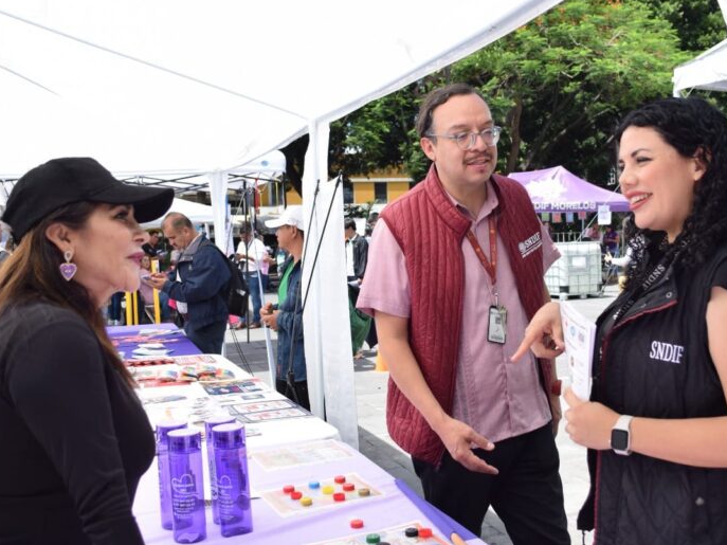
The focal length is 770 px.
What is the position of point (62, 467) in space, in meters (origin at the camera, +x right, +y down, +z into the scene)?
(-0.44, 0.29, 1.17)

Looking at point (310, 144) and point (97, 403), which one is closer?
point (97, 403)

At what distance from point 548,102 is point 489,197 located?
2078cm

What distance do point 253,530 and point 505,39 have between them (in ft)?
66.7

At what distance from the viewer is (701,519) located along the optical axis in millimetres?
1377

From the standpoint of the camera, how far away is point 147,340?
6.17 m

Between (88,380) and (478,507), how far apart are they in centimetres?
146

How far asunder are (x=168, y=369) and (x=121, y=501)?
3.64 meters

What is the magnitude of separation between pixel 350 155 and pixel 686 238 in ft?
69.5

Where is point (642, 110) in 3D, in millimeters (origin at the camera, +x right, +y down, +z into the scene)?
(555, -322, 1499)

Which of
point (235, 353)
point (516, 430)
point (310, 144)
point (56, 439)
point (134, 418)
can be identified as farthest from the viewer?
point (235, 353)

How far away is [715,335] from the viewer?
132 cm

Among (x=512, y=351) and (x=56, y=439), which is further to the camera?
(x=512, y=351)

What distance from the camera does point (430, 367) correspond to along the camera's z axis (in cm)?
227

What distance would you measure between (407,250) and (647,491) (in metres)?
1.08

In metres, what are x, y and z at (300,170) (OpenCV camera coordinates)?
(-1.79, -2.89, 22.11)

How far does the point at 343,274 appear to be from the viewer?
4134 mm

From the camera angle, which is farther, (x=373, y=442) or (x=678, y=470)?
(x=373, y=442)

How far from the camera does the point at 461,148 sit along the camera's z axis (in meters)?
2.25

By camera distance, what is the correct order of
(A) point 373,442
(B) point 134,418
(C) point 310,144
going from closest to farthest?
(B) point 134,418
(C) point 310,144
(A) point 373,442

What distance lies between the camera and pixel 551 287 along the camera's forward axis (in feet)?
53.3

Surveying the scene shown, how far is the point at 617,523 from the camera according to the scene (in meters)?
1.49

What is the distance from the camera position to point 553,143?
23.0 meters
